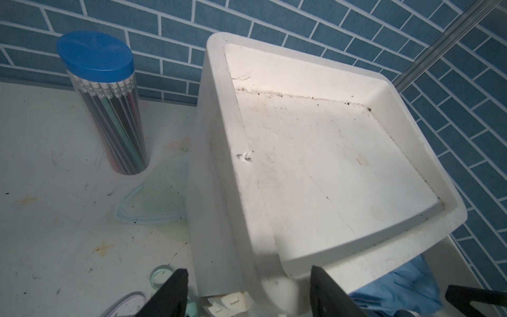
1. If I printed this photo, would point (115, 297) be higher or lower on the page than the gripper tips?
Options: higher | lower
lower
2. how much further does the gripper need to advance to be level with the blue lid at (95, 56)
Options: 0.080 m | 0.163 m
0.163 m
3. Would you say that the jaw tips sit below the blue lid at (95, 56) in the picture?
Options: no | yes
yes
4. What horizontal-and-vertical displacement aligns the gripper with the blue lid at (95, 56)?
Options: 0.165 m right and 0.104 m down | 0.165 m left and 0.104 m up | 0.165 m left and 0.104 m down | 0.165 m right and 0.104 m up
0.165 m left and 0.104 m up
